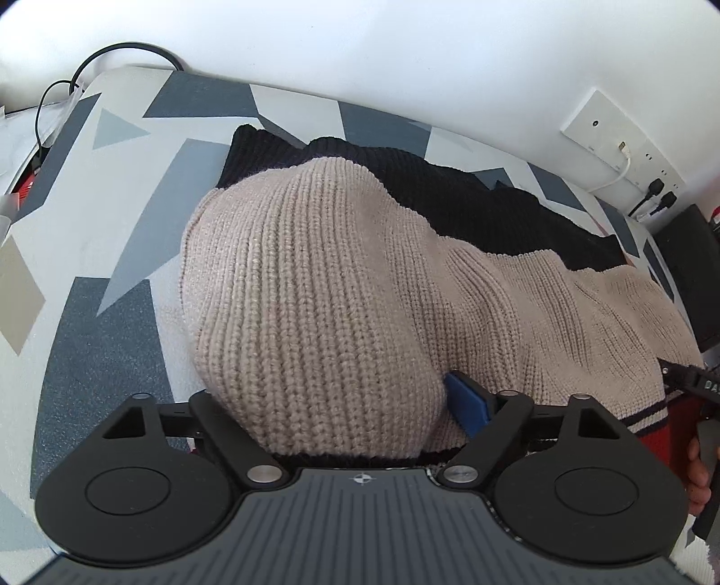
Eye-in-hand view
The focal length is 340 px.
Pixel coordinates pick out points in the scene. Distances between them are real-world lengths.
### How far would I have to move to get from the spot at (215, 173) to the spot at (328, 67) in a straight line?
169 millimetres

### How far would I have to move to get from the spot at (323, 123) to the spot at (437, 136) in a straight line?
135 millimetres

### How far would I have to move to get from the spot at (293, 138) to the spot at (143, 127) in a straight line?
133 millimetres

### Depth of the spot at (517, 77) from the viewer?
288 millimetres

### Depth estimate for the spot at (293, 138), please.
255 millimetres

